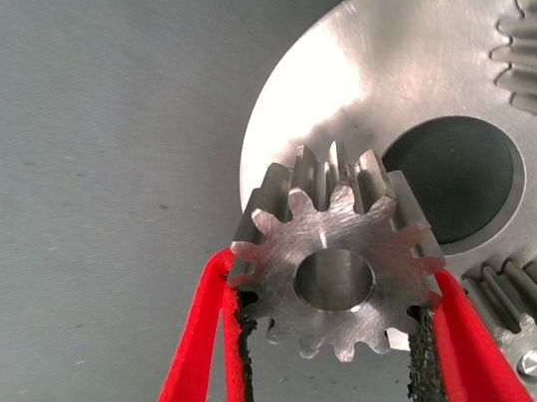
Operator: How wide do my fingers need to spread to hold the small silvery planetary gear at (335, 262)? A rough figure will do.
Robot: Approximately 36 mm.
